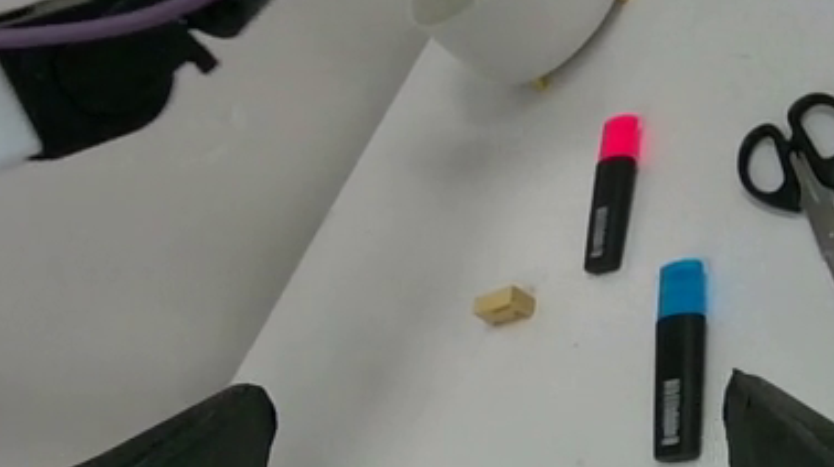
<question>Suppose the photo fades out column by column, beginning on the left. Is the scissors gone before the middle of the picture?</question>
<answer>no</answer>
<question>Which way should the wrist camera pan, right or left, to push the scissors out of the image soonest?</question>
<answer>left</answer>
